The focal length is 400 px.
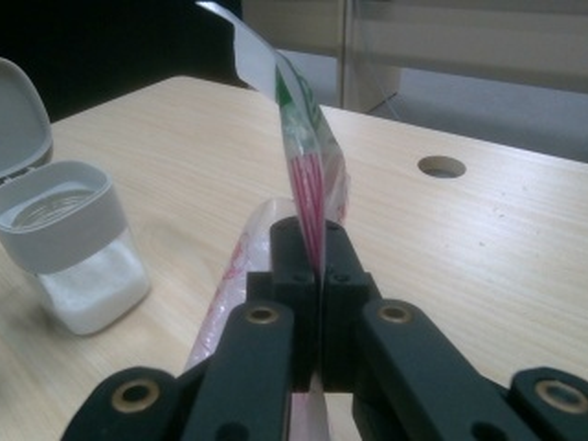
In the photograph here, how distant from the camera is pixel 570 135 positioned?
1.812 metres

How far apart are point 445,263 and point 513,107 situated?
2.062m

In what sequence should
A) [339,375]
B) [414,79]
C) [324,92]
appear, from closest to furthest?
[339,375]
[324,92]
[414,79]

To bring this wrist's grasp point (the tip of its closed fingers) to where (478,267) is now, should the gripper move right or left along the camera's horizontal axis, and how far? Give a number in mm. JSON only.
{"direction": "right", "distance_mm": 145}

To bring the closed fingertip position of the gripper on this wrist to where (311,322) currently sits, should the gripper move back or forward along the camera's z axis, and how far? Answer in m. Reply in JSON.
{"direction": "back", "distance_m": 0.033}

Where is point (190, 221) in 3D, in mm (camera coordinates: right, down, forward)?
(-103, 1, 388)

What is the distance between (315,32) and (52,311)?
1.711m

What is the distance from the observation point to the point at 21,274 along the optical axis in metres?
0.337

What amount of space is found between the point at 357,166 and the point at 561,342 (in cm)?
25.4

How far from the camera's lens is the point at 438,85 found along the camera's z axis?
2.303 m

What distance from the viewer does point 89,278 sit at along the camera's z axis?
0.875ft

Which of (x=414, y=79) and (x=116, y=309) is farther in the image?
(x=414, y=79)

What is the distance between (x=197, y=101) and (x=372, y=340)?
0.628 meters

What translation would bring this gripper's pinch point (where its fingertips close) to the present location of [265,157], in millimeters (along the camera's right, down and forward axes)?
(-36, -83, 371)

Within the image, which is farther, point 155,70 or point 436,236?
point 155,70

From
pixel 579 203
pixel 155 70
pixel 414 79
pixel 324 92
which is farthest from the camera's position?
pixel 414 79

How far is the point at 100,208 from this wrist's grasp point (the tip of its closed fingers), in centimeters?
18.4

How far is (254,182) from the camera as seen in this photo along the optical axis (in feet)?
1.436

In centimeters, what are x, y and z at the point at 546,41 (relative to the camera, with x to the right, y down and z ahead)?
(82.2, -58.6, 135.7)

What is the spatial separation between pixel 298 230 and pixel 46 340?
0.866 ft

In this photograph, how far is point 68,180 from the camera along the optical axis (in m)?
0.284

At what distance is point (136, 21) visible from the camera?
0.885m

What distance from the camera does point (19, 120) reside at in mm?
266

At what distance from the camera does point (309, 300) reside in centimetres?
8.0

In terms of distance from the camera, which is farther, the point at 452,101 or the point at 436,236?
the point at 452,101

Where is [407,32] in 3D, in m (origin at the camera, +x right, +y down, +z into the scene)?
(0.429, -0.720, 1.553)

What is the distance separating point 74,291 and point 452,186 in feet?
1.171
